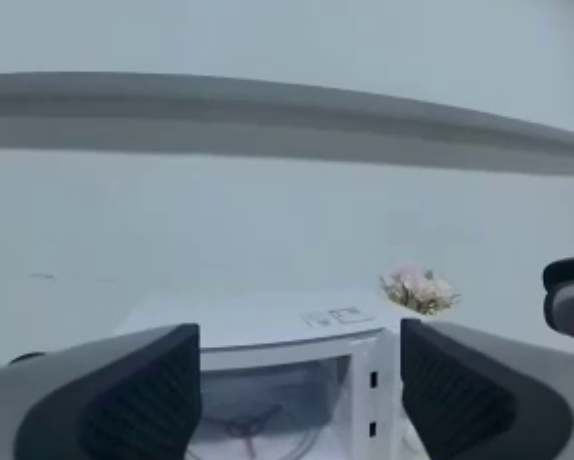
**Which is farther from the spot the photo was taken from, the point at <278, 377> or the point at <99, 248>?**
the point at <99, 248>

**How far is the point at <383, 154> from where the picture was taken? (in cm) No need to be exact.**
~96 cm

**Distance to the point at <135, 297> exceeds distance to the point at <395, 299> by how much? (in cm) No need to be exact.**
~17 cm

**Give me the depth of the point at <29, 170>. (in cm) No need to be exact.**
~73 cm

